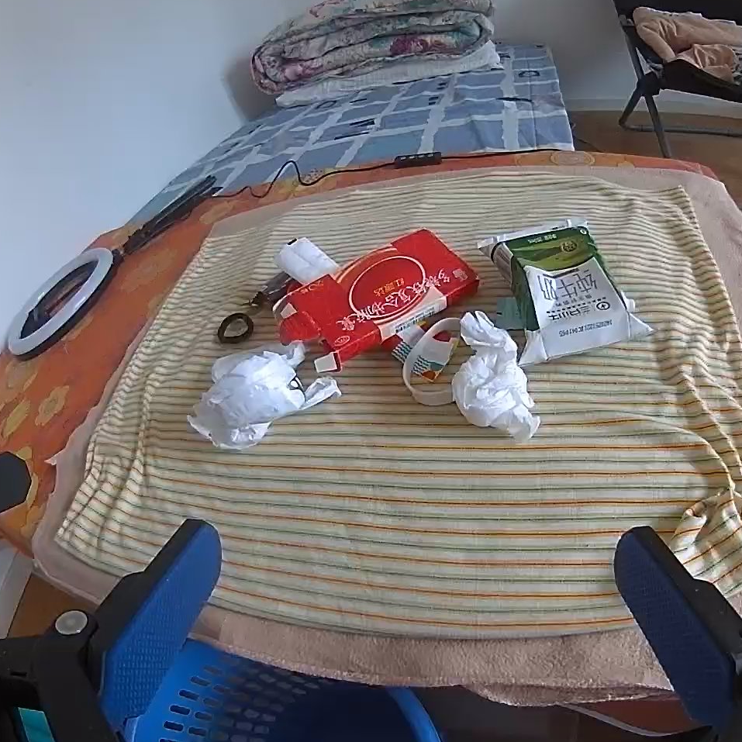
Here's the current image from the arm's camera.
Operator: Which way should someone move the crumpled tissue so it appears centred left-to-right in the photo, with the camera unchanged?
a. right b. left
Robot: b. left
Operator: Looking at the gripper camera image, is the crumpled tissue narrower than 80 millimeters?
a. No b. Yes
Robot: b. Yes
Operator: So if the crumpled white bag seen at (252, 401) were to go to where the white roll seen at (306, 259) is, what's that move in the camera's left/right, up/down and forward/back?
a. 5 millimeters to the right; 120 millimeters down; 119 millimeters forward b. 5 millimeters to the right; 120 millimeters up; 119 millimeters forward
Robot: b. 5 millimeters to the right; 120 millimeters up; 119 millimeters forward
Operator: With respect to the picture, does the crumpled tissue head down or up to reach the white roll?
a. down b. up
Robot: b. up
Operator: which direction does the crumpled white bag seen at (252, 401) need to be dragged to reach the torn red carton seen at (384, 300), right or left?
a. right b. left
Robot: a. right
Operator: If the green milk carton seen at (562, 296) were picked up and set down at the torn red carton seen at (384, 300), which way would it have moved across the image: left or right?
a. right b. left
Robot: b. left
